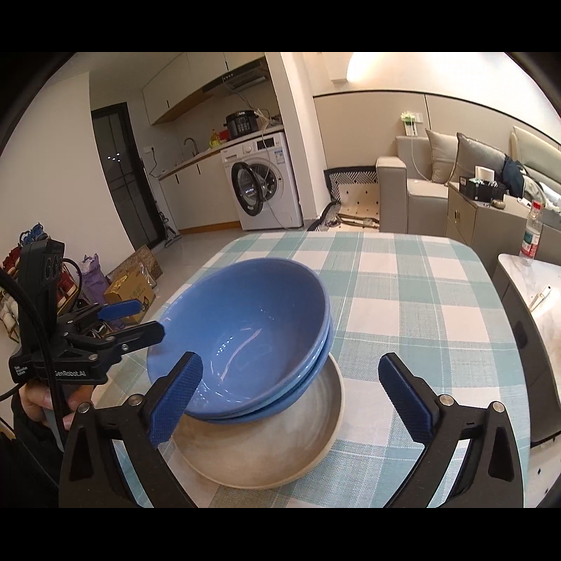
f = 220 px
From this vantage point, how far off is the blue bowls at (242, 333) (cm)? 23.1 cm
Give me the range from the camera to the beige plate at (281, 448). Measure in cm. 16.7 cm
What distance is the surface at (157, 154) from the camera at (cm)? 188.5 cm
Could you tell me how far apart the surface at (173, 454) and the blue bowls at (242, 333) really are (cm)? 18.6 cm
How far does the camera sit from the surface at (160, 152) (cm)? 190.7 cm
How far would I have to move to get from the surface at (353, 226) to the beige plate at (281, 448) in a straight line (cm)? 167.6 cm
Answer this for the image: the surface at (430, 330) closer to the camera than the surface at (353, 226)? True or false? true
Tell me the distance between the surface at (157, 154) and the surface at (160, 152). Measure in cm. 5.8 cm
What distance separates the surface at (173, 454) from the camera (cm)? 17.9 cm
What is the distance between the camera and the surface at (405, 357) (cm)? 23.2 cm
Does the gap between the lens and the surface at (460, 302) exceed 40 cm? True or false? false
